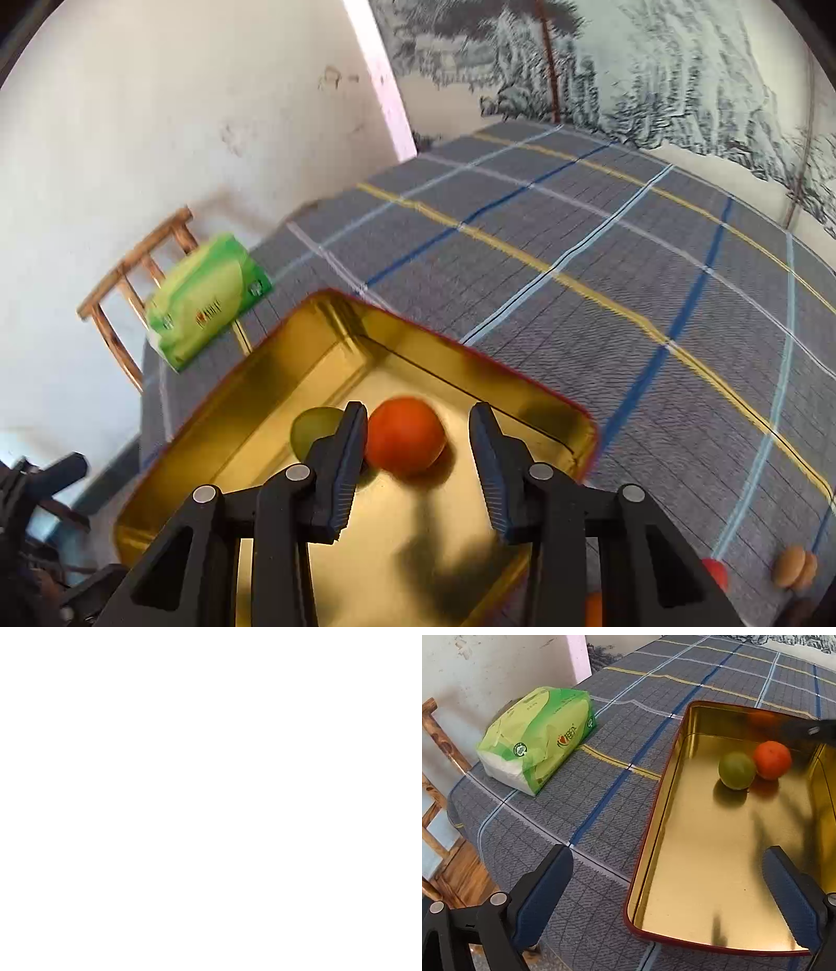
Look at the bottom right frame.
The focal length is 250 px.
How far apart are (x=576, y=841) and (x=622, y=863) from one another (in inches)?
1.90

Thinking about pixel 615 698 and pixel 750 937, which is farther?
pixel 615 698

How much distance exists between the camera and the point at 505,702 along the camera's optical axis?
80.3cm

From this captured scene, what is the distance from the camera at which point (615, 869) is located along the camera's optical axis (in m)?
0.200

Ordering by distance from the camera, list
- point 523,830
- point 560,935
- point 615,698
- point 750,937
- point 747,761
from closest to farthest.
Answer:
1. point 750,937
2. point 560,935
3. point 747,761
4. point 523,830
5. point 615,698

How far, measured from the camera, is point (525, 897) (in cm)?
7.6

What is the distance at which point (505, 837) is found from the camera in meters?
0.231

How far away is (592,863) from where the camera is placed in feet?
0.673

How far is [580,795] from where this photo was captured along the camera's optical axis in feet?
0.828

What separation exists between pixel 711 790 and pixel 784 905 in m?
0.170

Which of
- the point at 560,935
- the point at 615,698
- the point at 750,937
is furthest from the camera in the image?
the point at 615,698

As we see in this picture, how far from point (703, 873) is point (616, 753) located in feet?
0.552

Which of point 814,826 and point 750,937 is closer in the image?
point 750,937

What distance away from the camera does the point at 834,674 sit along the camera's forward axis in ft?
1.313

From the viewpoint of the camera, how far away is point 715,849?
7.80 inches

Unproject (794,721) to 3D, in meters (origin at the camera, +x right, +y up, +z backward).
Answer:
(0.142, 0.069, -0.171)

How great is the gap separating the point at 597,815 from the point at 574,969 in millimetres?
143

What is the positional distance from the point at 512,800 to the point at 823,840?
1.071 feet

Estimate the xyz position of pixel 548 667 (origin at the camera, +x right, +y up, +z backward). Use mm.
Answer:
(-355, 548, -886)

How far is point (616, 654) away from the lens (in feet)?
2.840

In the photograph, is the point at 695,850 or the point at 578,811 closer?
the point at 695,850

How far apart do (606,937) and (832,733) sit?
0.213 metres

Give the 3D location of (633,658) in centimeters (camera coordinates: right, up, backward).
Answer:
(0.1, 31.1, -47.2)
